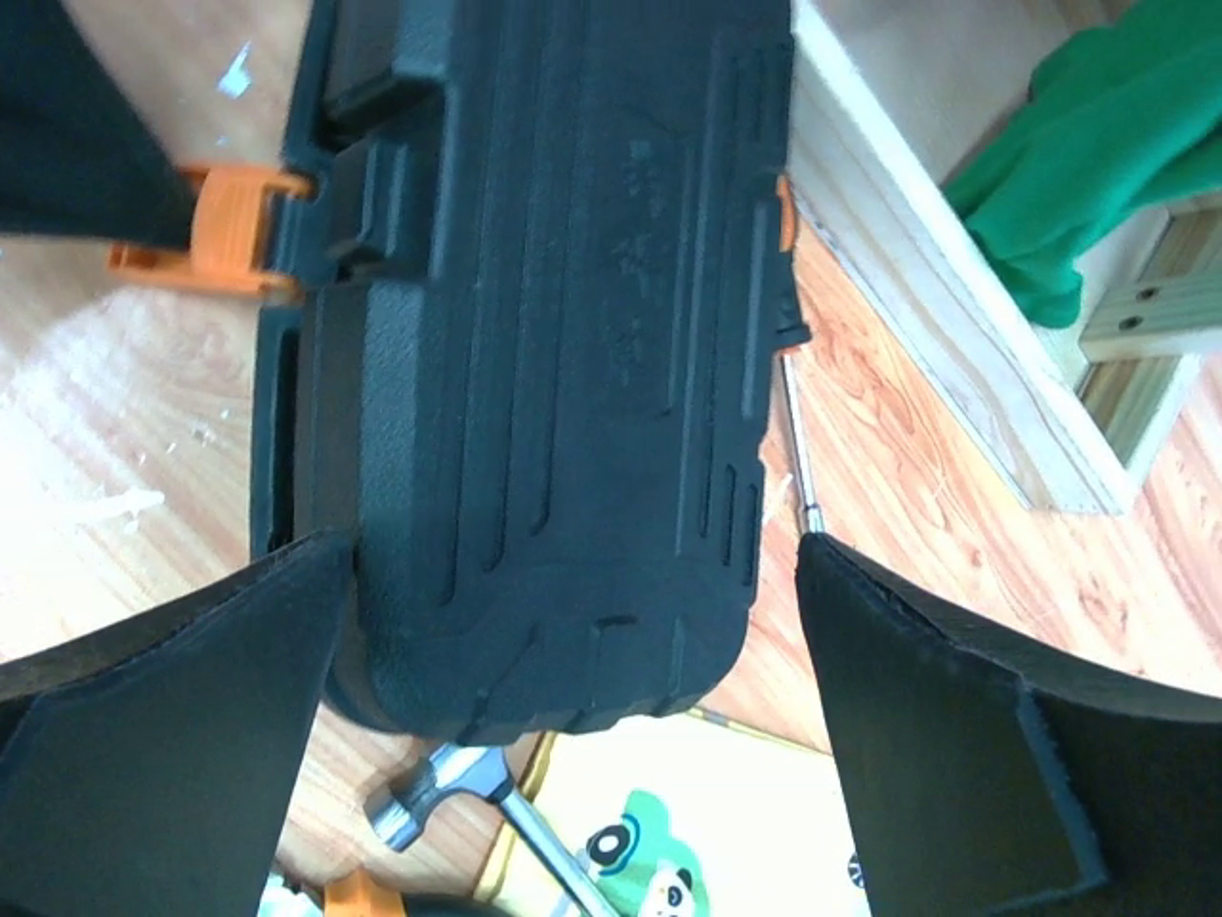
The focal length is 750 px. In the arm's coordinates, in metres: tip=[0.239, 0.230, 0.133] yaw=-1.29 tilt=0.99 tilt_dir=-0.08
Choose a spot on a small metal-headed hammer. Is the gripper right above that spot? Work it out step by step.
Small metal-headed hammer: at (396, 810)
Where the gripper would land: (421, 519)
Error right in the image ≈ -0.012 m
Error up in the image ≈ -0.091 m
Image right, in the arm's axes = (cos(yaw), sin(yaw)) = (cos(-1.29), sin(-1.29)) = (0.277, -0.961)
Image up, in the arm's axes = (-sin(yaw), cos(yaw)) = (0.961, 0.277)
Move = error right × image right + error up × image up = -0.012 × (0.277, -0.961) + (-0.091) × (0.961, 0.277) = (-0.091, -0.014) m
Goal = tip + move = (0.239, 0.230) + (-0.091, -0.014) = (0.148, 0.216) m
Length of the move = √((-0.091)² + (-0.014)²) = 0.092 m
Lined up (within 0.02 m)? 0.092 ≥ 0.02, so no
